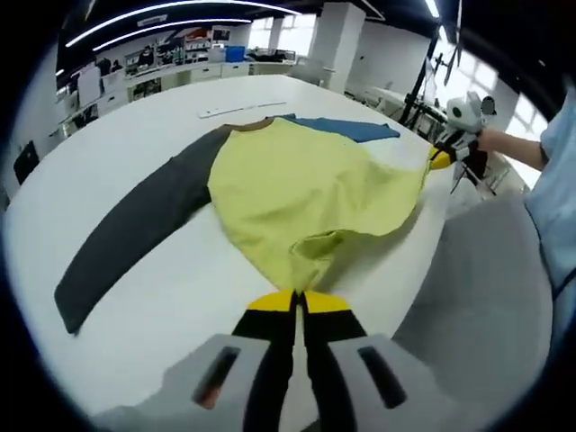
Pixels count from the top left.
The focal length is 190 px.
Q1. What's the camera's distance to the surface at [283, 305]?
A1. ~9.3 cm

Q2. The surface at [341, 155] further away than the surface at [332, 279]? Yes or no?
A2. yes

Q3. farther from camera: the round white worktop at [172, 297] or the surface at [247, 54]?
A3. the surface at [247, 54]

